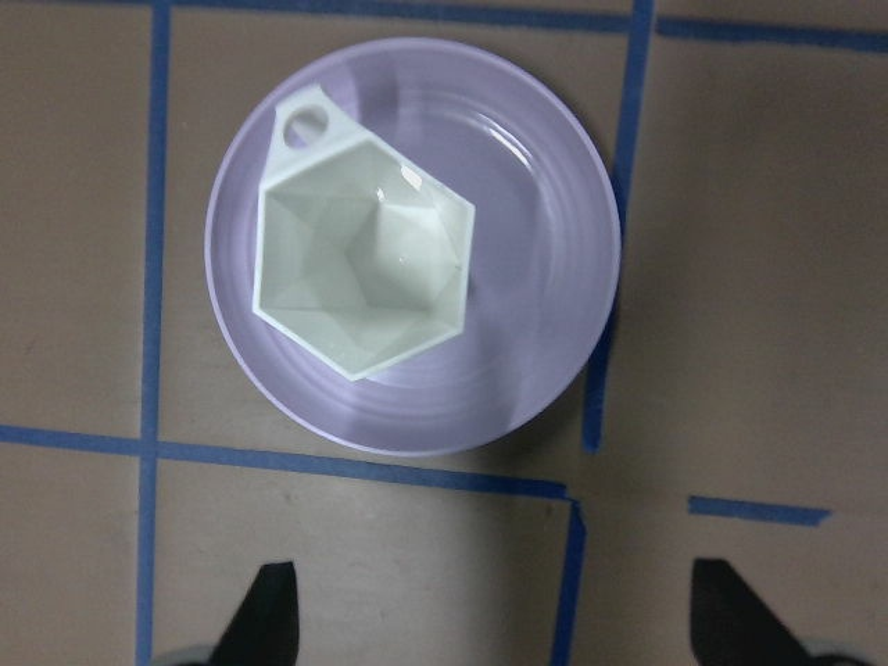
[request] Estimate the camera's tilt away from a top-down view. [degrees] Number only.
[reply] 9
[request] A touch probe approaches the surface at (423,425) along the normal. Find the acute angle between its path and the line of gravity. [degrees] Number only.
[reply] 42
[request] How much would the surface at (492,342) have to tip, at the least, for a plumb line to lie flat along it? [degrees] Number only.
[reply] 82
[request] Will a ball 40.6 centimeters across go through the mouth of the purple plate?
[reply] No
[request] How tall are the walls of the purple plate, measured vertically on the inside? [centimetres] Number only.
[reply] 1.9
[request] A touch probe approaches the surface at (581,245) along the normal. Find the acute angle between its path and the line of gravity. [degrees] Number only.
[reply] 28
